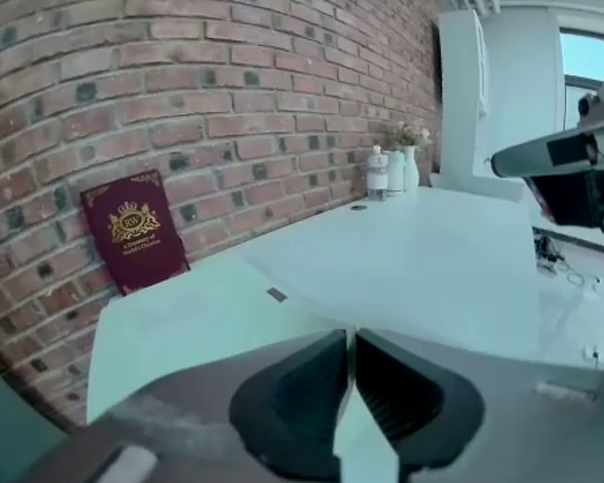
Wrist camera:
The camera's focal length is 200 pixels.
<question>Tell me the distance from the camera to point 281,181. (Unit: inches)</question>
<answer>22.0</answer>
<question>point 379,118 or point 496,161 nearer to camera</question>
<answer>point 496,161</answer>
<question>Find the depth of point 302,242. (Unit: inches)</question>
<answer>19.8</answer>
